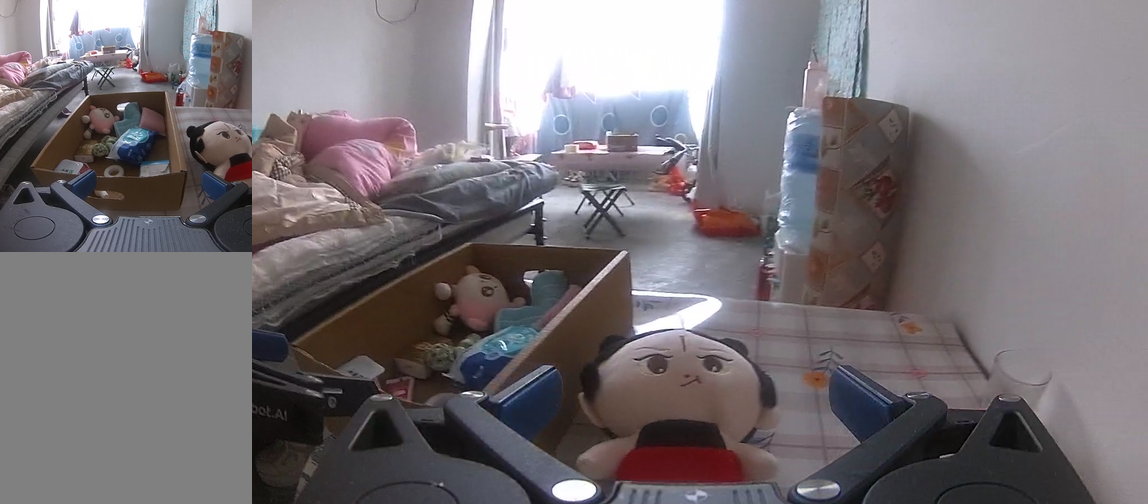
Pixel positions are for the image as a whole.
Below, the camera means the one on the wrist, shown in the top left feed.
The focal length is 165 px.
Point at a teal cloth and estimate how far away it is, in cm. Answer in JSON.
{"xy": [129, 116], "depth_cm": 54.1}
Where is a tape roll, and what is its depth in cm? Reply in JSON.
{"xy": [113, 171], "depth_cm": 39.3}
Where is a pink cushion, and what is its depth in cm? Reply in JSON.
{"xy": [152, 120], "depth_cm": 50.5}
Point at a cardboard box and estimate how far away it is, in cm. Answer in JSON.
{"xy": [140, 186], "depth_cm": 25.0}
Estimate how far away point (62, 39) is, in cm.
288.2
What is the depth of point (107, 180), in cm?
24.1
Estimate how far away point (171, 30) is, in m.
2.250
